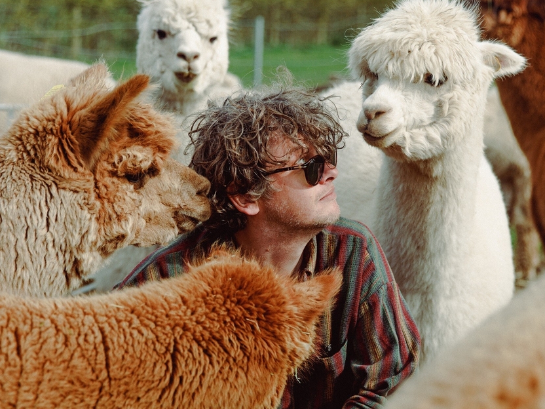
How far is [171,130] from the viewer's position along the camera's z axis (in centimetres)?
240

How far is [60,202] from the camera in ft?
7.23

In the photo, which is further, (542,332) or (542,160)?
(542,160)

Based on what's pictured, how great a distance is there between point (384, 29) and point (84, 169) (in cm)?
141

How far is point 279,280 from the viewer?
4.81 feet

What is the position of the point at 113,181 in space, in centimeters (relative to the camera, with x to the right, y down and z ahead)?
(-43, -6, 226)

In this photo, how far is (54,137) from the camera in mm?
2209

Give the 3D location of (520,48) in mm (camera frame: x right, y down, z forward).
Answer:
(1532, -965, 5223)

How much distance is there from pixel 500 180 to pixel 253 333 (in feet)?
18.9

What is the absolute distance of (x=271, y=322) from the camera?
142cm

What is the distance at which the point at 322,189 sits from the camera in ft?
7.59

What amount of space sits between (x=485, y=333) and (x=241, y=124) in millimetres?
1348

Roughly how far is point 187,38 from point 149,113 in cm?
240

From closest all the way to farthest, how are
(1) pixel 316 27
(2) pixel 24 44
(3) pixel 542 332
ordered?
(3) pixel 542 332 < (2) pixel 24 44 < (1) pixel 316 27

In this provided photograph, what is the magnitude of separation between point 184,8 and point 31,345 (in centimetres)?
364

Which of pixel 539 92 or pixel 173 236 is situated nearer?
pixel 173 236

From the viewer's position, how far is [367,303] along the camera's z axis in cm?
227

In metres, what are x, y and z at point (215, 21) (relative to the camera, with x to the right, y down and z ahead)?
(-0.33, -1.05, 4.85)

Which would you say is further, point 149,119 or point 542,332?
point 149,119

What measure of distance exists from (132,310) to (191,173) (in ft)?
3.20

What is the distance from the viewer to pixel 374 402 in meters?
2.14

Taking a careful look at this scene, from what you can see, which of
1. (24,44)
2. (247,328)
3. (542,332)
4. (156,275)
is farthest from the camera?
(24,44)

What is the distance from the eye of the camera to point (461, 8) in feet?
10.8
